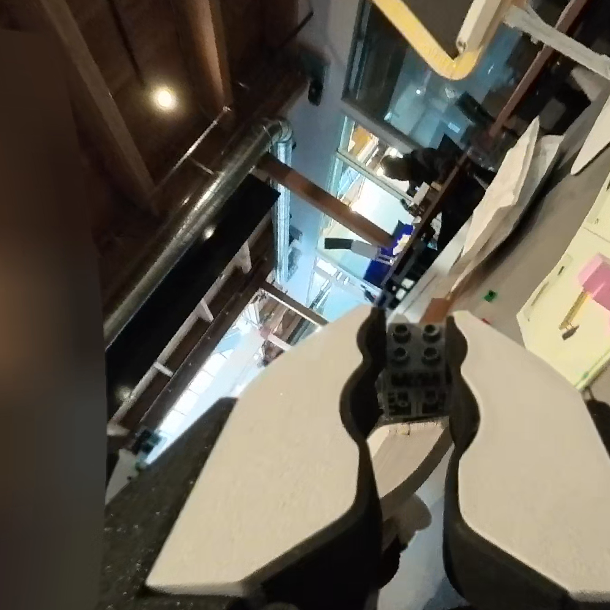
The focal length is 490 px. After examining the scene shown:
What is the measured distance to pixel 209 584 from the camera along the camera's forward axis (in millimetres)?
64

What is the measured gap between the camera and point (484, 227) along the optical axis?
1.718ft

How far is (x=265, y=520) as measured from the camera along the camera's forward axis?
0.07 meters

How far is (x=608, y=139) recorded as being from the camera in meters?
0.41

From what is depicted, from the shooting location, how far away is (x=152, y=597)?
0.06 meters

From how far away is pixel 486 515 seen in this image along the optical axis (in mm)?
65

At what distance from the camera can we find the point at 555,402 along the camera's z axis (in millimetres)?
84

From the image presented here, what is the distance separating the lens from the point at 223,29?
178.83 inches

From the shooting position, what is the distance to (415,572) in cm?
26.0
